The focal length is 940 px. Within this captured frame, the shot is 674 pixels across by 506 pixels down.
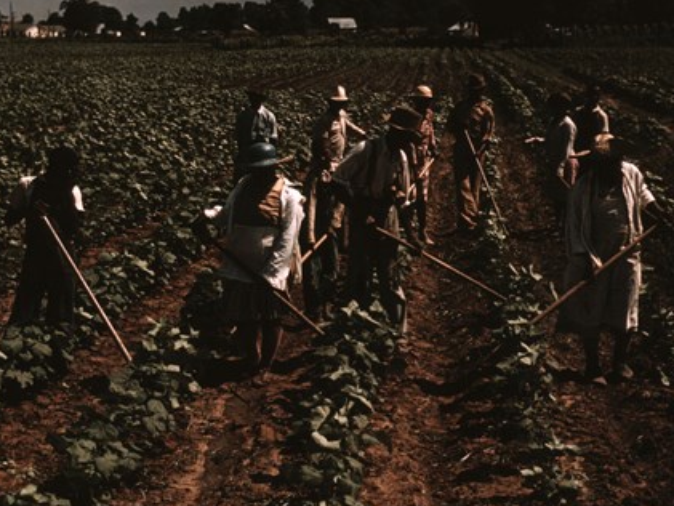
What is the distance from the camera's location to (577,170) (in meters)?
10.9

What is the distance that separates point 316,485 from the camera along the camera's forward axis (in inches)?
209

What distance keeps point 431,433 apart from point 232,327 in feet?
8.14

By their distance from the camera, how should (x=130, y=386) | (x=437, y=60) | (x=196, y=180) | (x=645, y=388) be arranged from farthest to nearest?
(x=437, y=60) > (x=196, y=180) > (x=645, y=388) > (x=130, y=386)

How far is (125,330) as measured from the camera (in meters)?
8.52

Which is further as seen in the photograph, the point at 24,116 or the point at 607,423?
the point at 24,116

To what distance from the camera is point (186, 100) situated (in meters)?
26.7

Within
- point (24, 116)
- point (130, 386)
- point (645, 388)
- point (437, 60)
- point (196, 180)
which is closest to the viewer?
point (130, 386)

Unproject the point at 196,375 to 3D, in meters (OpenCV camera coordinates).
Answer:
(-1.12, 0.97, 7.45)

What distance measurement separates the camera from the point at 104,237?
11.6m

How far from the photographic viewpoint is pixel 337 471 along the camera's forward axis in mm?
5302

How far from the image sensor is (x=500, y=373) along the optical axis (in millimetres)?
7430

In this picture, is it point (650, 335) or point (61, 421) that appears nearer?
point (61, 421)

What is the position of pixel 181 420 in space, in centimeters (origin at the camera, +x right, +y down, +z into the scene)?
(-111, 120, 673)

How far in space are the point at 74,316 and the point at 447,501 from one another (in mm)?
3368

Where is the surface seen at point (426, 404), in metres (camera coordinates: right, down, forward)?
(0.69, 1.17, 7.32)

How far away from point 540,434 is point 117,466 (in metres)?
2.73

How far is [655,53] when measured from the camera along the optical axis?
212ft

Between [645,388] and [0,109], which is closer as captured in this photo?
[645,388]

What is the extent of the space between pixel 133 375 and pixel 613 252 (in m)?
3.76

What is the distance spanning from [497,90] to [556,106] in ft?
73.0

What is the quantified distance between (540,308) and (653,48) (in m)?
71.3

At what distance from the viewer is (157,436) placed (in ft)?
20.9
